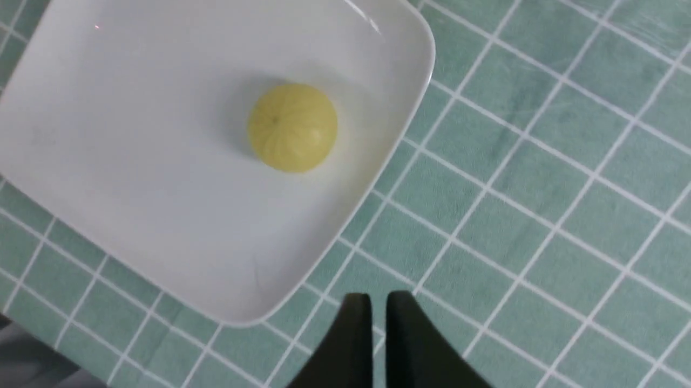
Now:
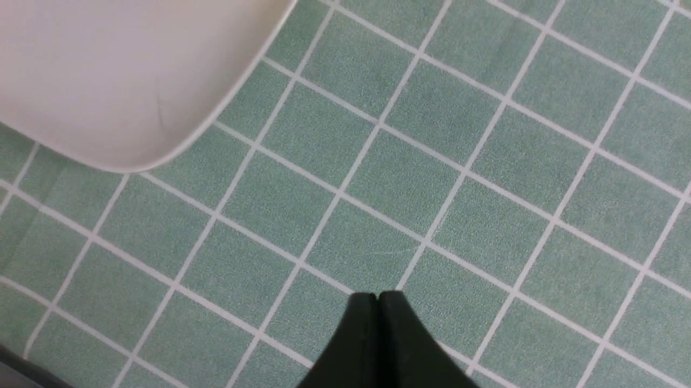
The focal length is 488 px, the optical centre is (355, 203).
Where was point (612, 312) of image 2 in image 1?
out of view
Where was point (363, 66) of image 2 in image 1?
[407, 245]
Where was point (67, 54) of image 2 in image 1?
[188, 226]
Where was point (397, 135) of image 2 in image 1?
[430, 301]
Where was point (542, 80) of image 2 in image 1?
[550, 267]
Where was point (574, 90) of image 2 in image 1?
[575, 278]
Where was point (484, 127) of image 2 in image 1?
[500, 301]
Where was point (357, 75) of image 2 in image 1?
[401, 252]
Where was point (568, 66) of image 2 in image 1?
[572, 258]
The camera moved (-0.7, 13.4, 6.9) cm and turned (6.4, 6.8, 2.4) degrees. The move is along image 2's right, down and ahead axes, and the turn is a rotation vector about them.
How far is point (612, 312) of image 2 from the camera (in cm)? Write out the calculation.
Match in image 1: out of view, so can't triangulate
Estimated depth ≈ 23.8 cm
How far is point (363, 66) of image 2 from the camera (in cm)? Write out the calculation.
Match in image 1: (407, 245)
Lens distortion: small
With the camera's turn undone = (407, 245) rotated by (-6.4, -6.8, -2.4) degrees = (352, 299)
Shift in y = 299 − 66 = 233 px
Pixels from centre = 299 − 203 = 96 px
Depth = (focal length × move down − pixels from centre × move ahead) / shift = (488 × 13.4 − 96 × 6.9) / 233 = (6539.2 − 662.4) / 233 = 5876.8 / 233 = 25.2 cm
